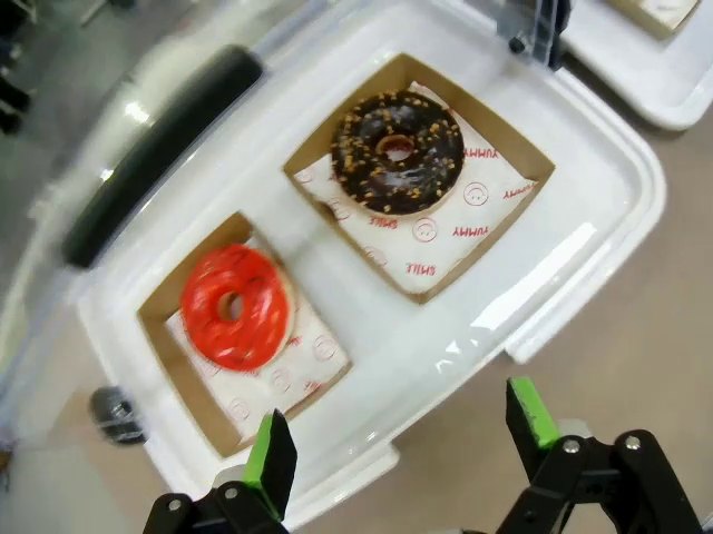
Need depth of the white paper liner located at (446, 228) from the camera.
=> ~27.6 centimeters.
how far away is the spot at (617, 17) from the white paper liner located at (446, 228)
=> ~26.8 centimeters.
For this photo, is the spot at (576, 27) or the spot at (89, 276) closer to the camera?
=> The spot at (576, 27).
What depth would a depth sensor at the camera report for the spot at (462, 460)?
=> ~26.4 centimeters.
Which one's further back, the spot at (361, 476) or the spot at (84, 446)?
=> The spot at (84, 446).
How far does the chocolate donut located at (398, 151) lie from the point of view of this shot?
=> ~26.9 centimeters.
